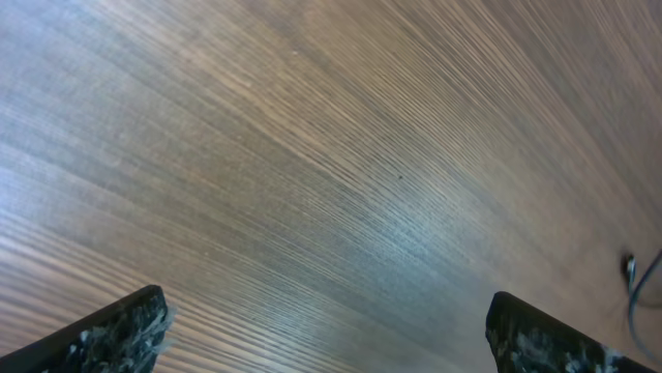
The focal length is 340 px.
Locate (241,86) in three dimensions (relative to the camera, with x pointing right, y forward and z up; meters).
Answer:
(-0.054, 0.199, 0.060)

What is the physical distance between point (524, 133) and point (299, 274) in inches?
8.15

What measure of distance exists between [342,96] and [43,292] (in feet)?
0.732

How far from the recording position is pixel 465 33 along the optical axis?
0.740 feet

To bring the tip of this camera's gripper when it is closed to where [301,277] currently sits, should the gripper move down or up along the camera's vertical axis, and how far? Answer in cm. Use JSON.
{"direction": "down", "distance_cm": 3.3}

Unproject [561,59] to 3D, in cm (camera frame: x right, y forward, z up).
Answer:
(17.4, 25.1, 9.7)

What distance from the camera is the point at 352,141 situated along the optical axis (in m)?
0.228

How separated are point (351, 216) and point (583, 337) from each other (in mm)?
182

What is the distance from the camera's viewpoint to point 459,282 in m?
0.294

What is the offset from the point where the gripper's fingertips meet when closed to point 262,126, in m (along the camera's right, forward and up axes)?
(-0.042, 0.114, 0.071)

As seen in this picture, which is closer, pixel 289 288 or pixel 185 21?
pixel 185 21

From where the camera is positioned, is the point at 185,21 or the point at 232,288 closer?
the point at 185,21

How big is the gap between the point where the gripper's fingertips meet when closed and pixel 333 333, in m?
0.198

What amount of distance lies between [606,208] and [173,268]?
1.246 ft

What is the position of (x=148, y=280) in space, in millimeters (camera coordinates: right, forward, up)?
(-121, 220, -61)

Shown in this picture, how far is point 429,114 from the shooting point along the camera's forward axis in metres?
0.237

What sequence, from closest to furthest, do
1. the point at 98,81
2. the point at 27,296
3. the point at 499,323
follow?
the point at 499,323, the point at 98,81, the point at 27,296

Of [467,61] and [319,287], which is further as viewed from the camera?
[319,287]

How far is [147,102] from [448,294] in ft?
0.895

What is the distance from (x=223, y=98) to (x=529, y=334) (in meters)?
0.186

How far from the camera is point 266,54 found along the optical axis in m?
0.198

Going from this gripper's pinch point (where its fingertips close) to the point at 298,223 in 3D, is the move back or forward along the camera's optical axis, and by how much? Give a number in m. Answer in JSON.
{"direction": "forward", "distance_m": 0.141}

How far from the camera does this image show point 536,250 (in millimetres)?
307

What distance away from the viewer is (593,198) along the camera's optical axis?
1.003 feet

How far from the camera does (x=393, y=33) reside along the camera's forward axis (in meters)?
0.213

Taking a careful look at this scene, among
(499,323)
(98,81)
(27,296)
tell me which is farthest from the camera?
(27,296)

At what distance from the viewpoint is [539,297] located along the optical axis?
0.329 m
